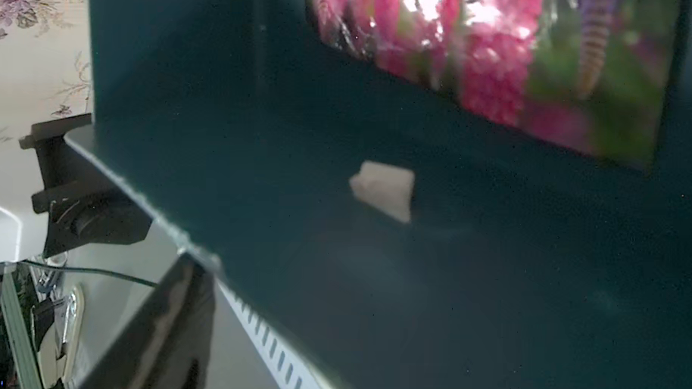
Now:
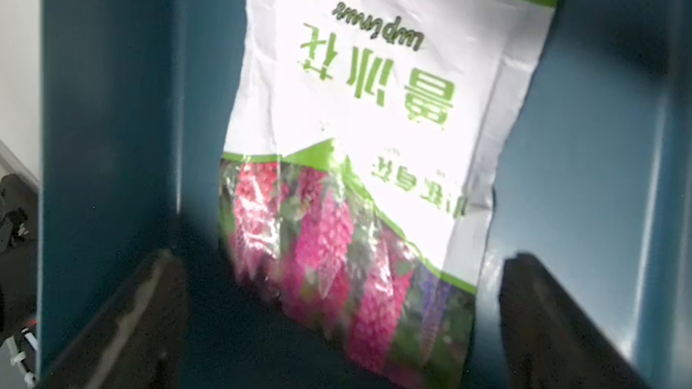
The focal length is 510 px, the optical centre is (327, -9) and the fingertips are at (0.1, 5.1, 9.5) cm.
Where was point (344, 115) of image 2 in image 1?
out of view
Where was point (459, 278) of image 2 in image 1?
out of view
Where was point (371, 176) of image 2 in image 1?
out of view
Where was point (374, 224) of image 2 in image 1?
out of view
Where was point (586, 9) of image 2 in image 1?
out of view
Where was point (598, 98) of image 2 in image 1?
out of view
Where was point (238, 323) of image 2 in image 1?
[320, 90]
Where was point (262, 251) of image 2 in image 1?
out of view
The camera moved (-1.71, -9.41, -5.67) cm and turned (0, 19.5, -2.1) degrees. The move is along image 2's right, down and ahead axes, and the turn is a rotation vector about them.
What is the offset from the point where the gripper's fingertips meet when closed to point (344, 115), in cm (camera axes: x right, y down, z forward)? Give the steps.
In image 1: out of view, so can't triangulate
Depth by eye ≈ 17.1 cm
Right of the camera ≈ 0.6 cm
Down from the camera ≈ 3.9 cm
Offset = (right, down, depth) - fingertips = (0.6, 3.9, 17.1) - (0.1, 5.1, 9.5) = (0.5, -1.2, 7.6) cm
Is that point where the fingertips would close? no
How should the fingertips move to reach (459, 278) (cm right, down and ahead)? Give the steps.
In image 1: out of view, so can't triangulate
Depth by eye ≈ 15.8 cm
Right of the camera ≈ 4.1 cm
Down from the camera ≈ 8.3 cm
Offset = (right, down, depth) - fingertips = (4.1, 8.3, 15.8) - (0.1, 5.1, 9.5) = (4.0, 3.2, 6.3) cm
Is that point where the fingertips would close? no
